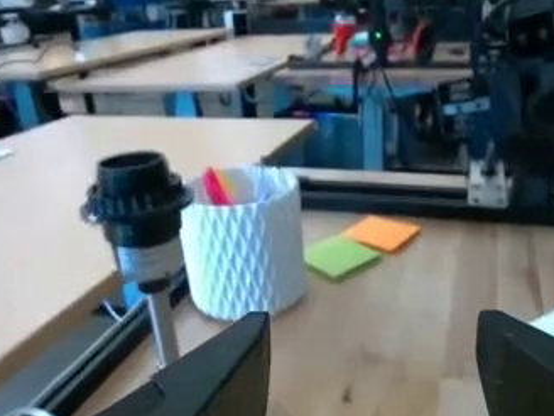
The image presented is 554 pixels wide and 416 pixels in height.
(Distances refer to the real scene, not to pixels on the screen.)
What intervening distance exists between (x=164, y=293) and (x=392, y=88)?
2038mm

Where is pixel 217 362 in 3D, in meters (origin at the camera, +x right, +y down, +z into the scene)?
(-0.009, 0.023, 0.080)

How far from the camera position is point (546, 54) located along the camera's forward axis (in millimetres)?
478

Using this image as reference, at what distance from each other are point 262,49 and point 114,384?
275.5cm

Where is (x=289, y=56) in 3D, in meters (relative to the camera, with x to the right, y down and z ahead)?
(0.068, -0.727, 2.695)

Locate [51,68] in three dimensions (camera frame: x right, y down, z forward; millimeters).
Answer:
(-983, -609, 2545)

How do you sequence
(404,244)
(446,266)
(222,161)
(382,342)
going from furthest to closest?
(222,161) → (404,244) → (446,266) → (382,342)

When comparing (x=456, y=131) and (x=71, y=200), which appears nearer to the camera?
(x=456, y=131)

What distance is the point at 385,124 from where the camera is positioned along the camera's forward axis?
2370mm

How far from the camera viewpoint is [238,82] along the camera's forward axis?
221.5cm

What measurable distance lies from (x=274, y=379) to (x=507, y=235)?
1.218 ft

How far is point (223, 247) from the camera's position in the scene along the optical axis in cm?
49.8

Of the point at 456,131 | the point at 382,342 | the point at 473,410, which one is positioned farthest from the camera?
the point at 456,131

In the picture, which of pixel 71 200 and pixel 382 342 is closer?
pixel 382 342

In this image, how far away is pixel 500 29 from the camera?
50.2 cm

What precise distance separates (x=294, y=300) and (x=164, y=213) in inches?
11.89

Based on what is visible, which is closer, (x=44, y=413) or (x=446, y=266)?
(x=44, y=413)

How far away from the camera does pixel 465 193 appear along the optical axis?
75.1 cm

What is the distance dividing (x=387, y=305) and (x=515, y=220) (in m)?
0.267

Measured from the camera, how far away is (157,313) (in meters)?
0.296

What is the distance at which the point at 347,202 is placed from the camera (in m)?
0.765

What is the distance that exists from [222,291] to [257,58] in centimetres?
239.9

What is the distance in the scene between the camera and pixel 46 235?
0.826 m
